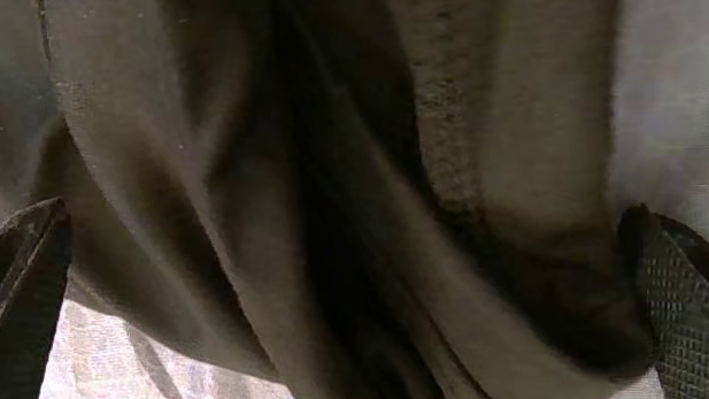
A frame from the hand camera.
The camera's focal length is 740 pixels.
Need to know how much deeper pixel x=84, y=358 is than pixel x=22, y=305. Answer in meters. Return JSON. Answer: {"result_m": 0.096}
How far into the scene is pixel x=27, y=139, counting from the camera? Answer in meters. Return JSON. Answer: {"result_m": 0.135}
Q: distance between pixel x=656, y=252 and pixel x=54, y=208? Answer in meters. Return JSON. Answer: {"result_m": 0.083}
